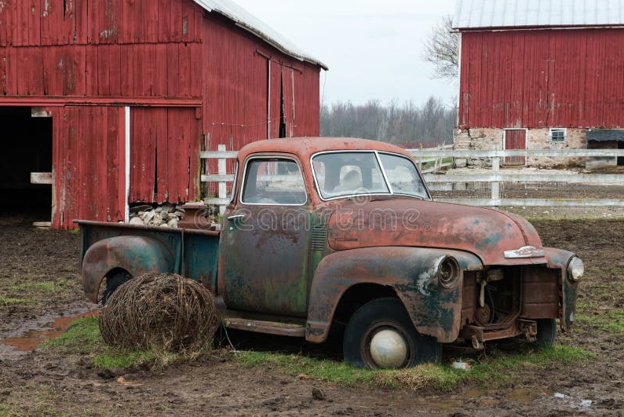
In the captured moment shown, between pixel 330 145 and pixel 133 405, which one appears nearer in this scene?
pixel 133 405

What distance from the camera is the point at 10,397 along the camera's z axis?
5189mm

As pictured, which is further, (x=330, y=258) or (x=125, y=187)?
(x=125, y=187)

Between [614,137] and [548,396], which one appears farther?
[614,137]

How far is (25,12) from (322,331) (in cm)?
1261

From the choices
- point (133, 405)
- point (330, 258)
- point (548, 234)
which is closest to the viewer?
point (133, 405)

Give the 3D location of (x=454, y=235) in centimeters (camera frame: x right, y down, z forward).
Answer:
(104, 20, 569)

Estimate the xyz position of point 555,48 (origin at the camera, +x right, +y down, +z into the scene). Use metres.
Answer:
(9.35, -6.15, 29.74)

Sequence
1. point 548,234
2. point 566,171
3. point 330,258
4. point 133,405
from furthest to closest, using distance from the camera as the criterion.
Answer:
point 566,171
point 548,234
point 330,258
point 133,405

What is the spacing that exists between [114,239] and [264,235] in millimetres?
1845

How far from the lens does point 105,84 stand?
1551cm

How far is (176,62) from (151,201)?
109 inches

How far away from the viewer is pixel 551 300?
5.95 m

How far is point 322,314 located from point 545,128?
2606 centimetres

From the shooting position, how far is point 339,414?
4.86 meters

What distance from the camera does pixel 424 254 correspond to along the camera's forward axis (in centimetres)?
548

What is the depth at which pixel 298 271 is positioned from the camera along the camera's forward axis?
6.32 metres

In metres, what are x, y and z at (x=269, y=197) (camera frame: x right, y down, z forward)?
(-0.37, -0.10, 6.75)

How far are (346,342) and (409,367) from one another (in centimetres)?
54

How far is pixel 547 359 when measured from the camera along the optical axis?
6.20m

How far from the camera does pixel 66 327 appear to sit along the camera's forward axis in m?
7.82

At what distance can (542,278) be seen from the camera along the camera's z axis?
235 inches

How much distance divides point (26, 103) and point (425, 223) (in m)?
12.2
